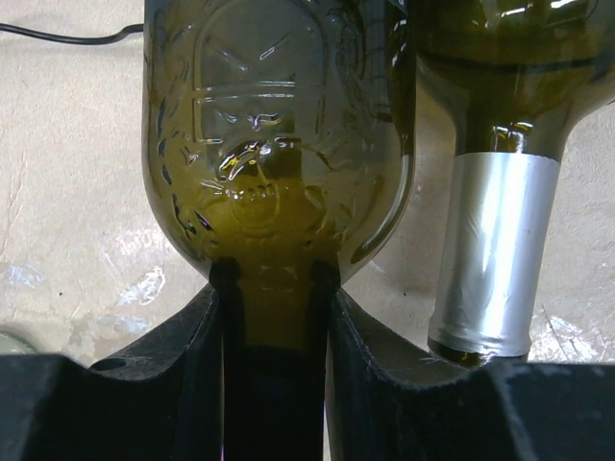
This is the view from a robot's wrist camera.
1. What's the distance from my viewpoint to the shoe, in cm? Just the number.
Not in this picture
2. Depth to the spot at pixel <169, 421>, please. In cm, please. Just the number.
6.0
3. I need to know if the spot at pixel <311, 37> is closer than 20 cm to the camera.
Yes
4. Order the foil-necked bottle and the spot at pixel <50, 288> by distance to the camera: which is closest?
foil-necked bottle
